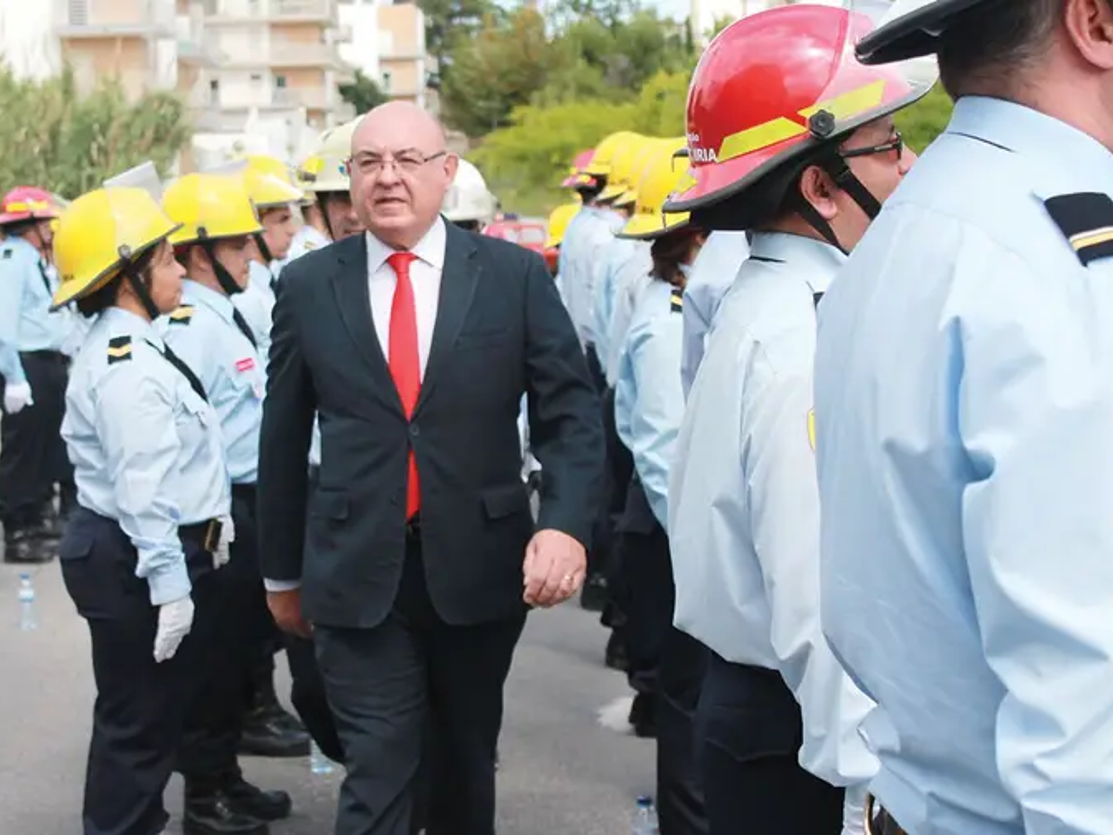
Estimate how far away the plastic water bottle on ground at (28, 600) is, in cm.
942.2
